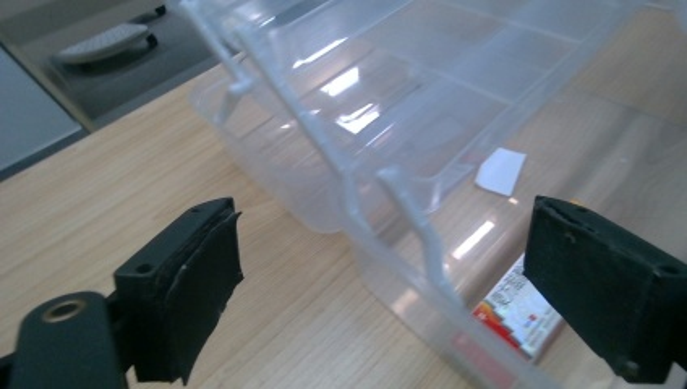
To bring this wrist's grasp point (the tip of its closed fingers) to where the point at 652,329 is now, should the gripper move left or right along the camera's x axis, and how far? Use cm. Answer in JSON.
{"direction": "right", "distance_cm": 4.6}

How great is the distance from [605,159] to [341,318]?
268 mm

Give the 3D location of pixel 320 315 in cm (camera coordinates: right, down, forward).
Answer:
(-1.8, 8.9, 26.0)

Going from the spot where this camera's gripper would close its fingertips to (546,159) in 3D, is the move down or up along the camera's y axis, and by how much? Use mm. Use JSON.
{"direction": "up", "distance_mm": 39}

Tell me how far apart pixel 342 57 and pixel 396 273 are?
0.986 feet

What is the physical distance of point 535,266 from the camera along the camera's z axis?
0.293 ft

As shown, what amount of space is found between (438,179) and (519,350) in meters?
0.154

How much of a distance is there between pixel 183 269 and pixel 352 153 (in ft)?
0.951

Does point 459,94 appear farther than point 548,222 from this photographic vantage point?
Yes

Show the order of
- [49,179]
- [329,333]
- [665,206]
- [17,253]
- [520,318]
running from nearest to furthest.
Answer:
[520,318]
[329,333]
[665,206]
[17,253]
[49,179]

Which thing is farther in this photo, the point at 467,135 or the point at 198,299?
the point at 467,135

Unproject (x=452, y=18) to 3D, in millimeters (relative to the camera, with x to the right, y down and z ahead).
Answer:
(148, -239, 475)

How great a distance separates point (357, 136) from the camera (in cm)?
36.3

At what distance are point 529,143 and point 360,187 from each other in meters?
0.165

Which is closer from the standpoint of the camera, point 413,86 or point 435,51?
point 413,86

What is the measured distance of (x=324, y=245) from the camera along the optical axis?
29.4 cm

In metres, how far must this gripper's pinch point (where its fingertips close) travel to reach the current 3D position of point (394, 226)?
0.185

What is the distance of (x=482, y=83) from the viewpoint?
38.8cm

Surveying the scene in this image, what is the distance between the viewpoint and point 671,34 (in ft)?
1.311

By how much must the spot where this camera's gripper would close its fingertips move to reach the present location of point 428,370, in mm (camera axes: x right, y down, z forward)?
(46, 107, 114)

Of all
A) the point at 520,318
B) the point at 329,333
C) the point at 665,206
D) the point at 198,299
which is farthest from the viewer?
the point at 665,206

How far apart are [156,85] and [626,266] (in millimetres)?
1714

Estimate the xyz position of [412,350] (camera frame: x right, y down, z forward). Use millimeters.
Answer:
(46, 105, 236)

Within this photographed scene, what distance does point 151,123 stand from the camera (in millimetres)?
417

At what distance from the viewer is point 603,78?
0.371 metres

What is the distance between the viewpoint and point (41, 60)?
1101 millimetres

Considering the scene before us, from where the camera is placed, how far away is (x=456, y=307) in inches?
9.83
